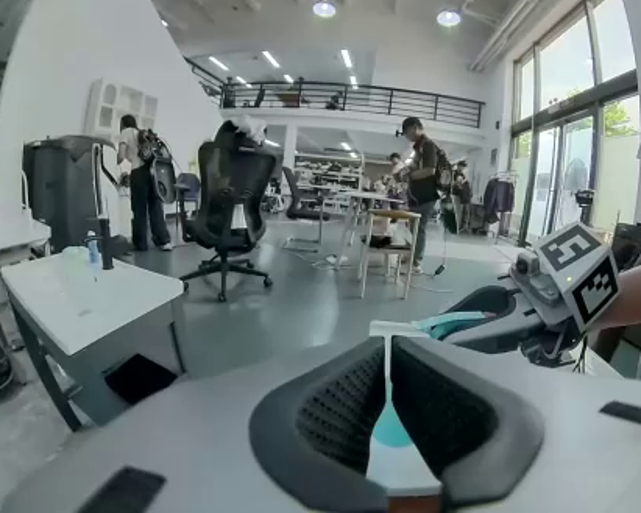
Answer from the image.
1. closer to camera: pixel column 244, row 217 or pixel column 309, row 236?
Closer: pixel column 244, row 217
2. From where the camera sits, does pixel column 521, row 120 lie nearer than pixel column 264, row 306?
no
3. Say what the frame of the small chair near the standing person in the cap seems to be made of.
It seems to be made of light-coloured wood.
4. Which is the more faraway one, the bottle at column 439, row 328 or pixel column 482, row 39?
pixel column 482, row 39
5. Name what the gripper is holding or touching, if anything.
a white and teal utensil-like object
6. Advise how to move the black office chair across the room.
Push it gently along the floor so it rolls on its wheels.
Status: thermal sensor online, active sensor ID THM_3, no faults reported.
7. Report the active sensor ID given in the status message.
The active sensor ID is THM_3.
